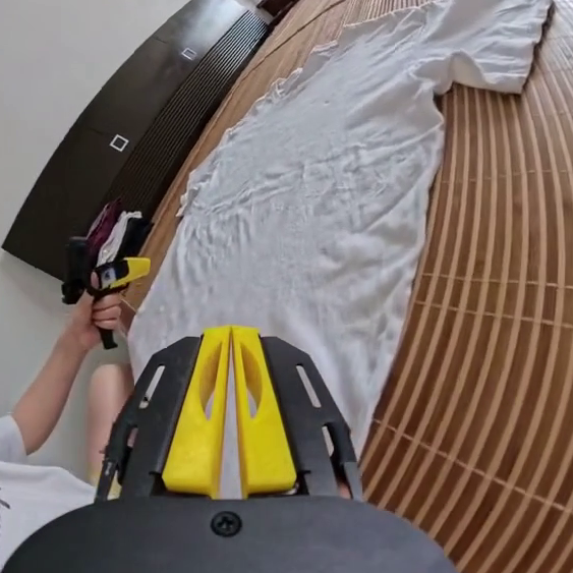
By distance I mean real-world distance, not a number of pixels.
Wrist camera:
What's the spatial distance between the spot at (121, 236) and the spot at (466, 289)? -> 90.6 centimeters
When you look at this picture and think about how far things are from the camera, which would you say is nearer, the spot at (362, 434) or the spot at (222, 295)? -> the spot at (362, 434)
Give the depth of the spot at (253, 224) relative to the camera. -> 35.4 centimeters
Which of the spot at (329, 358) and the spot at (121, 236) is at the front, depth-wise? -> the spot at (329, 358)
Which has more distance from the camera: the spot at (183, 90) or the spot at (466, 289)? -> the spot at (183, 90)
